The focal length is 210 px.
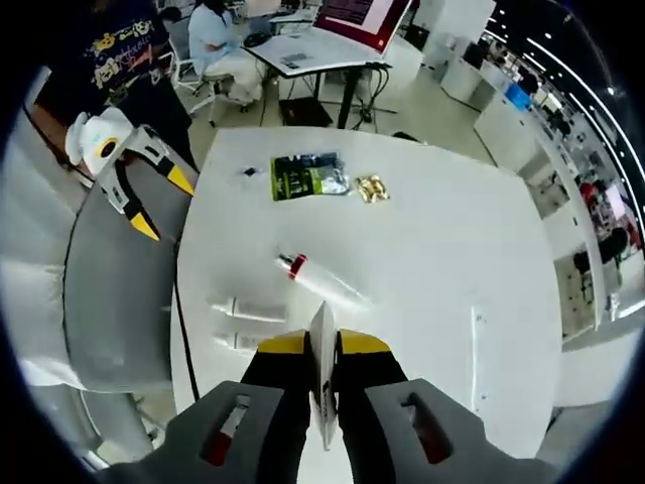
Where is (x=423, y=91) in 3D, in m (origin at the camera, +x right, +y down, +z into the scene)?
(1.424, -2.107, 2.268)

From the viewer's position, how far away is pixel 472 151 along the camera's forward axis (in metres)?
1.828

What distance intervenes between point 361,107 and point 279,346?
2.132 m

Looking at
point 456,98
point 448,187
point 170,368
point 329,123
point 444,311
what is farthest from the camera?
point 456,98

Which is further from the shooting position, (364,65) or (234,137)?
(234,137)

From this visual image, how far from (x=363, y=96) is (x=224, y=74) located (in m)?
1.258

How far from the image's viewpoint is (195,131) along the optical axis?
1436 mm

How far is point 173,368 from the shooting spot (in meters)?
0.240

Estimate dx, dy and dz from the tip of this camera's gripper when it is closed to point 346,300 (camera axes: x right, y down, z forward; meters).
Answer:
(0.023, 0.042, 0.193)

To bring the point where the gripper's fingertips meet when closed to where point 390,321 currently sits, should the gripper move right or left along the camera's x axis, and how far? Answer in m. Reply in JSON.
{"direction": "right", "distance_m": 0.099}

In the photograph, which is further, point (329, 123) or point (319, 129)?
point (329, 123)

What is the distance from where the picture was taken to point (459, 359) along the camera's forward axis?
0.998 ft

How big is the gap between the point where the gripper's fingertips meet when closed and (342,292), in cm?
19.0

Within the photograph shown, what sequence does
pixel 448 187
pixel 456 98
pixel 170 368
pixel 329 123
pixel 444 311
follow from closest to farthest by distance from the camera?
pixel 170 368 < pixel 444 311 < pixel 448 187 < pixel 329 123 < pixel 456 98

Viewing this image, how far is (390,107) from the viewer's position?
1747 mm

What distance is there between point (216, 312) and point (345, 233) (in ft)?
0.847

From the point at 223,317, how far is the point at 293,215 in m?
0.214

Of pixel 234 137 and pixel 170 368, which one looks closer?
pixel 170 368

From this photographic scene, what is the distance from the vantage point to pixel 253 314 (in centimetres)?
28.0

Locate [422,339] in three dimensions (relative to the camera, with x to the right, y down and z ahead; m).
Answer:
(0.174, 0.178, 0.317)

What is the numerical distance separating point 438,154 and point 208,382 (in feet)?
2.468

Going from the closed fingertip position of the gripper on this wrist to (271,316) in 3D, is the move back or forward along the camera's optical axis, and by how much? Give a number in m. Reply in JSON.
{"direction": "forward", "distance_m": 0.156}

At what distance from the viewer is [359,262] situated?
36.0 centimetres

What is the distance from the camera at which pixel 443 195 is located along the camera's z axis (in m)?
0.455

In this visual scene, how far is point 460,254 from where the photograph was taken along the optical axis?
0.395m

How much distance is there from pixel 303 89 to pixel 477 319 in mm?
1931

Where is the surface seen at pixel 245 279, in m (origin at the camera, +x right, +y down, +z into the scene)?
(-0.127, 0.066, 0.322)
